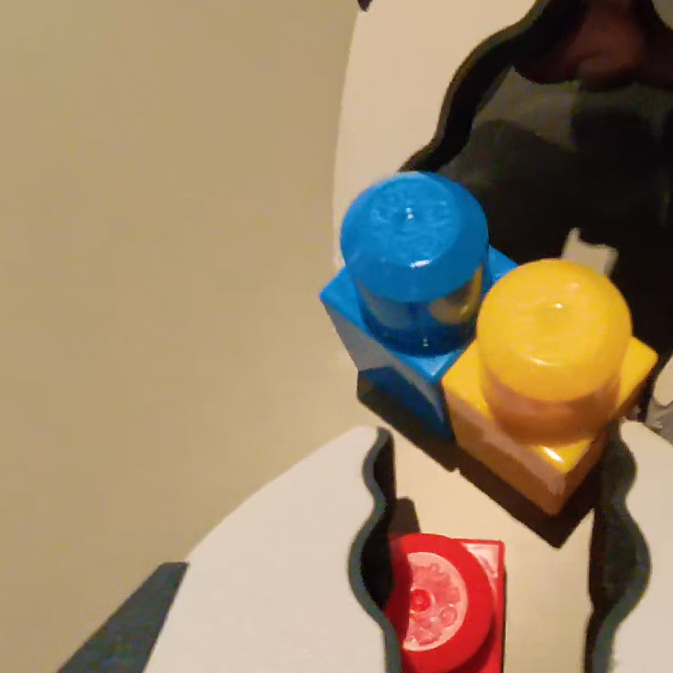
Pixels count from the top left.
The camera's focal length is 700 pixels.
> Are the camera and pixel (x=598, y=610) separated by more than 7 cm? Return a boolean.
True
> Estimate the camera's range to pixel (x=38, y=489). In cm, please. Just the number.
18.6
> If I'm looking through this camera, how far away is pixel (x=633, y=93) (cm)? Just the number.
20.7
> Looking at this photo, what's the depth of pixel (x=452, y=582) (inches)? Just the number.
4.8
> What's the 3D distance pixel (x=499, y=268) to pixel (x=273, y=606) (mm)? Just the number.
87
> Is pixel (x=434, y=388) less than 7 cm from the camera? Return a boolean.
False
